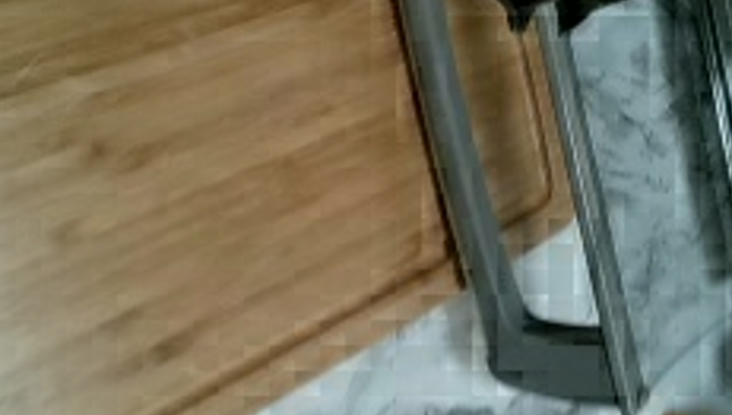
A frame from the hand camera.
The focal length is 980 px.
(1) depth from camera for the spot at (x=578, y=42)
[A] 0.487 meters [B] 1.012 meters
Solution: A
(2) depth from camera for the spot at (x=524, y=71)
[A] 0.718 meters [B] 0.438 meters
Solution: B
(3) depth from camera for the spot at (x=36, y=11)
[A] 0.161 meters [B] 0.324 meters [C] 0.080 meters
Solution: B
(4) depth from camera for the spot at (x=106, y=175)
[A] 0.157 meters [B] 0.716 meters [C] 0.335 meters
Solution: C
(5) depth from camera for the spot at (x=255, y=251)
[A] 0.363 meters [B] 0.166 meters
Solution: A
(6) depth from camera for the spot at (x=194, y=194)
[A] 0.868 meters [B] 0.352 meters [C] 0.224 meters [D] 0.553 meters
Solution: B
